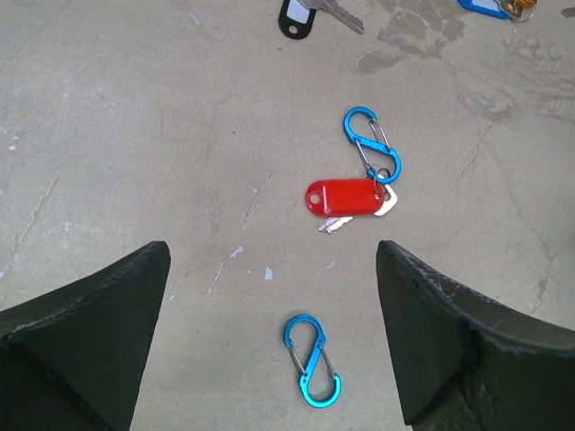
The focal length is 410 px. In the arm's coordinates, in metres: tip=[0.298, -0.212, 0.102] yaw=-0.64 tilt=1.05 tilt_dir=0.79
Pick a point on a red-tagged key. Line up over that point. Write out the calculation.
Red-tagged key: pixel (353, 196)
Where the gripper would land: (241, 255)
Gap right in the picture ≈ 0.065 m
Gap up in the picture ≈ 0.036 m
Picture right, in the arm's axes = (cos(yaw), sin(yaw)) = (cos(-0.64), sin(-0.64)) = (0.802, -0.597)
Picture up, in the arm's axes = (-sin(yaw), cos(yaw)) = (0.597, 0.802)
Move = gap right × picture right + gap up × picture up = 0.065 × (0.802, -0.597) + 0.036 × (0.597, 0.802) = (0.074, -0.010) m
New position = tip + move = (0.298, -0.212) + (0.074, -0.010) = (0.372, -0.222) m
Distance to move = √(0.074² + (-0.010)²) = 0.075 m
Already lined up (within 0.02 m)? 0.075 ≥ 0.02, so no
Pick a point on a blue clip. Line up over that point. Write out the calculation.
Blue clip: pixel (318, 349)
Where the gripper would land: (241, 255)
Gap right in the picture ≈ 0.044 m
Gap up in the picture ≈ -0.051 m
Picture right, in the arm's axes = (cos(yaw), sin(yaw)) = (cos(-0.64), sin(-0.64)) = (0.802, -0.597)
Picture up, in the arm's axes = (-sin(yaw), cos(yaw)) = (0.597, 0.802)
Move = gap right × picture right + gap up × picture up = 0.044 × (0.802, -0.597) + (-0.051) × (0.597, 0.802) = (0.005, -0.067) m
New position = tip + move = (0.298, -0.212) + (0.005, -0.067) = (0.303, -0.279) m
Distance to move = √(0.005² + (-0.067)²) = 0.067 m
Already lined up (within 0.02 m)? 0.067 ≥ 0.02, so no
